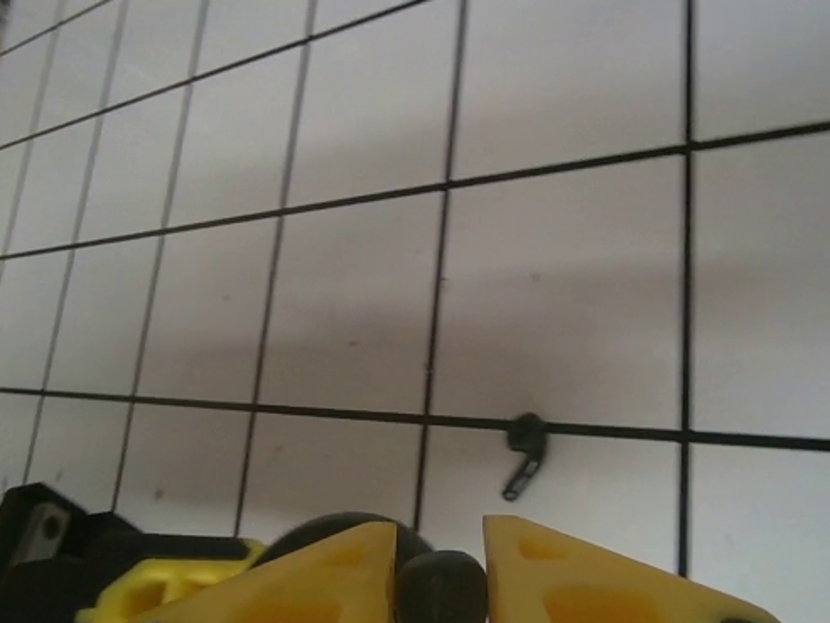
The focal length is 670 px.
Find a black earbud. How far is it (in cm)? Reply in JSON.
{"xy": [528, 434], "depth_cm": 23.7}
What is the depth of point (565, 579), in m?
0.071
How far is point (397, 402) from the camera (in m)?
0.278
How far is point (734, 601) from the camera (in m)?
0.066
